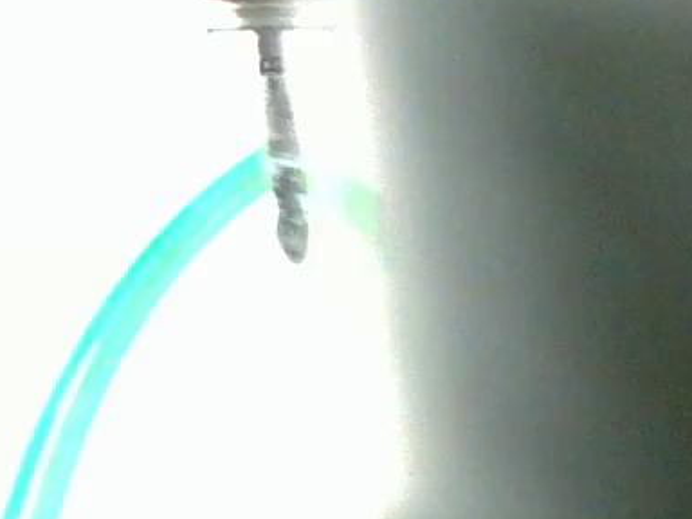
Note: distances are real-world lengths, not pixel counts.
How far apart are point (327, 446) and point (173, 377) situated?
0.044m

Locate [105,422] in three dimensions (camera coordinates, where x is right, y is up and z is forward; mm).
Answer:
(-55, -38, 190)

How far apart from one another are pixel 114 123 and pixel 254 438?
0.086 metres

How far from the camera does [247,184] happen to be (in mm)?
219

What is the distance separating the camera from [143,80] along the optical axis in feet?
0.701

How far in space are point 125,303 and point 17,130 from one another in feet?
0.152

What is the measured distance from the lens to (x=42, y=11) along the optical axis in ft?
0.678

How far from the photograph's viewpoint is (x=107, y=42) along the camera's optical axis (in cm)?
21.2

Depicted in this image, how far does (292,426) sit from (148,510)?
40mm

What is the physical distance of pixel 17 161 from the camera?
19.6cm

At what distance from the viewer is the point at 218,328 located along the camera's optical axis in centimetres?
20.7

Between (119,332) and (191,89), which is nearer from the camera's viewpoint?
(119,332)

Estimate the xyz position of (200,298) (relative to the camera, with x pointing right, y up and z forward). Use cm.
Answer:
(-3.6, -1.0, 20.6)

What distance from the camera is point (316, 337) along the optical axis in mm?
218

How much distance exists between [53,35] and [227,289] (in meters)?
0.074

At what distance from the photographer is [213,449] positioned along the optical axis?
0.199 metres

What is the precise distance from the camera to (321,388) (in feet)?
0.705

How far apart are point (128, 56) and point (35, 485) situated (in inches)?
4.21

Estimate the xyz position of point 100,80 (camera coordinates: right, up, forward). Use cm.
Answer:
(-5.9, 4.4, 20.9)
